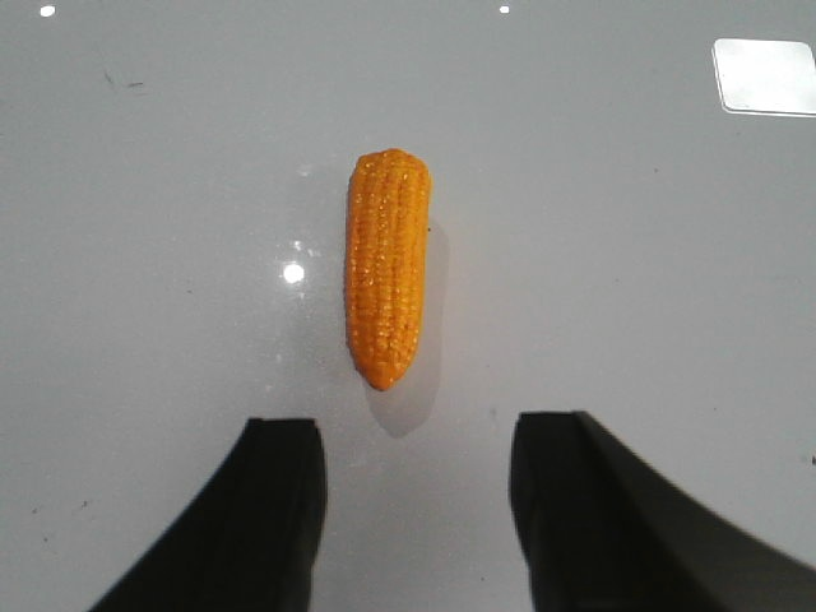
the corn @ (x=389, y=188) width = 40 millimeters.
